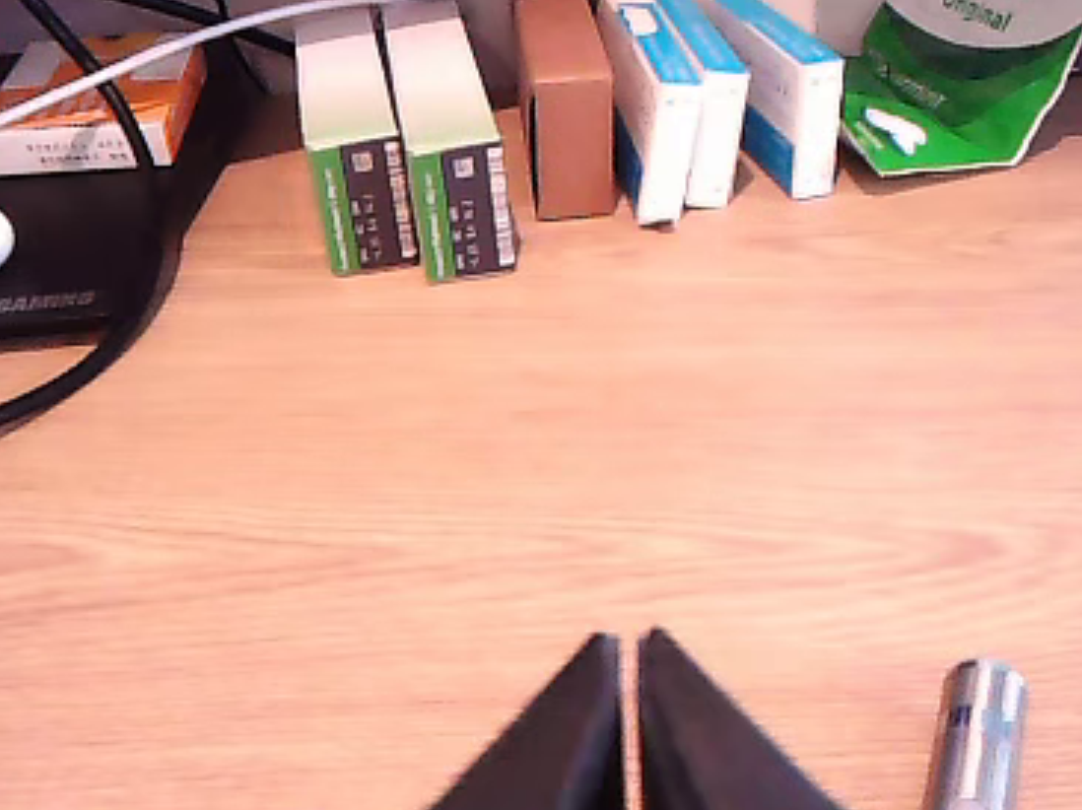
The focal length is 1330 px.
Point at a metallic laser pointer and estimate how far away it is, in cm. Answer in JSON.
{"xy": [974, 784], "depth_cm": 26.0}
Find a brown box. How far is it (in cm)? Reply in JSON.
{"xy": [563, 99], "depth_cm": 46.5}
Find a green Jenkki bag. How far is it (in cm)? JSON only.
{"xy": [974, 54], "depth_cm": 53.0}
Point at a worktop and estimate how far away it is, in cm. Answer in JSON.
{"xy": [799, 427], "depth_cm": 37.4}
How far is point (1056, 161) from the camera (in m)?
0.51
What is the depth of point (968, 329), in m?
0.41
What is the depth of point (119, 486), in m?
0.37
